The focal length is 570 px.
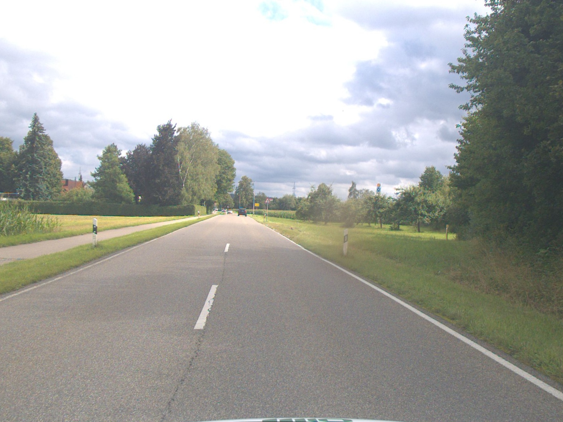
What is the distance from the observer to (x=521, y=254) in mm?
15818

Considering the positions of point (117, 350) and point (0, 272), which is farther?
point (0, 272)

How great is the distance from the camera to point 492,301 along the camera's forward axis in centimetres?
1035

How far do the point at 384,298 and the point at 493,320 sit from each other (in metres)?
2.50

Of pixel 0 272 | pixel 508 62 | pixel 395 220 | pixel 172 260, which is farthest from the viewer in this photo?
pixel 395 220

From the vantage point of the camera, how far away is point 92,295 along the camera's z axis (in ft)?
31.9

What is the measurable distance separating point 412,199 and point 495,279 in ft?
216

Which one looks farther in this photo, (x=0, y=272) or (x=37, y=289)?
(x=0, y=272)

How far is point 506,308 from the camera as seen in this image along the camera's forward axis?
956 centimetres

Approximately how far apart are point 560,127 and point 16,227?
2500 centimetres

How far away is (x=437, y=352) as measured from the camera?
6.13 m

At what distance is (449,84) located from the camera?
58.8ft

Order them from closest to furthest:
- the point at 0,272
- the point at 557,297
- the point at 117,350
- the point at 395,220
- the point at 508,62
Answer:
the point at 117,350, the point at 557,297, the point at 508,62, the point at 0,272, the point at 395,220

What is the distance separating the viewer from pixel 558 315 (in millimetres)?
9274

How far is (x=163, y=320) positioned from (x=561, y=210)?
11.4 m

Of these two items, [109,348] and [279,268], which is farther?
[279,268]

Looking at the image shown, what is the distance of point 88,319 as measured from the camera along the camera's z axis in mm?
7702

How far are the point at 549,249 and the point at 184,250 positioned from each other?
36.2 ft

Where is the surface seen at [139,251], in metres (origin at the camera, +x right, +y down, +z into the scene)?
(-4.56, 1.23, 18.28)

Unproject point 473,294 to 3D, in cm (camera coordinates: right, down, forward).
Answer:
(371, 155, 1101)

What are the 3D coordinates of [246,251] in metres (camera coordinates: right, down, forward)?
(-1.18, 1.29, 18.98)

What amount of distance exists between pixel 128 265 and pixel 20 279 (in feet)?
11.2

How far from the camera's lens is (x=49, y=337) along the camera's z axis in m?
6.65
